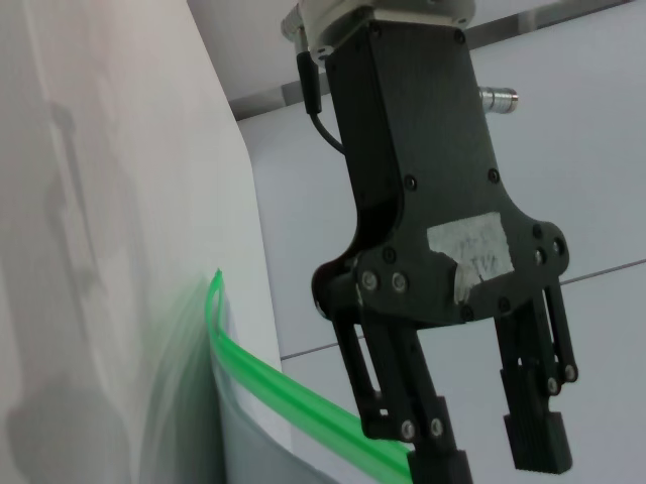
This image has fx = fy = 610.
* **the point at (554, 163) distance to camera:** 58.1 cm
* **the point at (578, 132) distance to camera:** 59.3 cm
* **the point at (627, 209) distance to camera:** 55.5 cm
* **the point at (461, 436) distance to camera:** 49.2 cm
